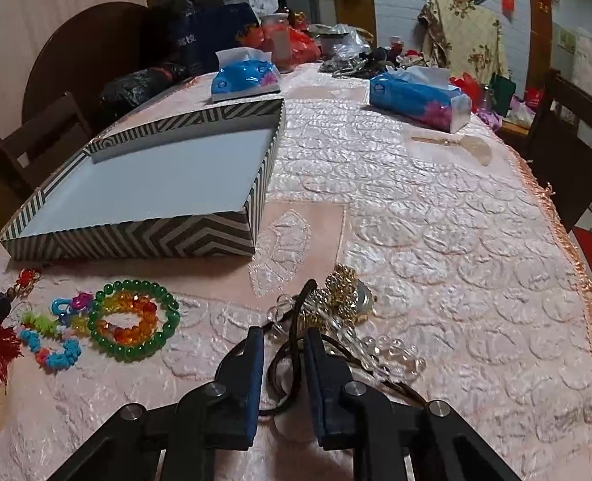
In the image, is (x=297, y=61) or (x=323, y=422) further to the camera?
(x=297, y=61)

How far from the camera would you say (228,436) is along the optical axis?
5.7 centimetres

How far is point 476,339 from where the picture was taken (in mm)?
120

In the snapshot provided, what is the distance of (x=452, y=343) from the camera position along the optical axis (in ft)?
0.399

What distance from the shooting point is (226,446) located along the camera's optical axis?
0.187 ft

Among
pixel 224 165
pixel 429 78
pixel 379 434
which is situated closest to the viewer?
pixel 379 434

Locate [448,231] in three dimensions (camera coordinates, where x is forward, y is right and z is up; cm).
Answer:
(17.9, 11.1, 0.8)

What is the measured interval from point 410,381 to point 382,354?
2.0 centimetres

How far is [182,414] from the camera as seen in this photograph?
0.191 feet

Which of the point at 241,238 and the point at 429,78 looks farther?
the point at 429,78

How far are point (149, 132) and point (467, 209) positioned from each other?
396mm

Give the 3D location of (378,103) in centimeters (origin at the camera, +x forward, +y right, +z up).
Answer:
(36.1, 12.3, 20.5)

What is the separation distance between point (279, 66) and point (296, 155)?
21.76 inches

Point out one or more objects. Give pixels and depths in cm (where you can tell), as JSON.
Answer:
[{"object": "table", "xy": [454, 239], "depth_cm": 17.3}, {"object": "crystal beads", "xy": [392, 353], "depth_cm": 12.3}, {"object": "black cord necklace", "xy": [294, 336]}]

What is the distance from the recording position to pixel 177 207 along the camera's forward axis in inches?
8.70

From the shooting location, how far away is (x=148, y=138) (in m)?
0.338

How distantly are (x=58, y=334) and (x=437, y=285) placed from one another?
0.257m

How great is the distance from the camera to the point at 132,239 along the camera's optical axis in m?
0.162
